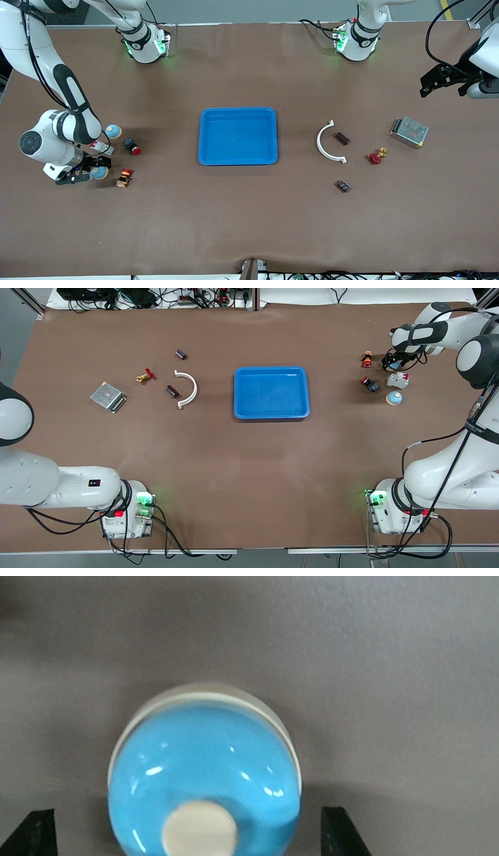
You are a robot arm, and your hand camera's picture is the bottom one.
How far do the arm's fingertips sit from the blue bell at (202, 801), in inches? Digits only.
2.0

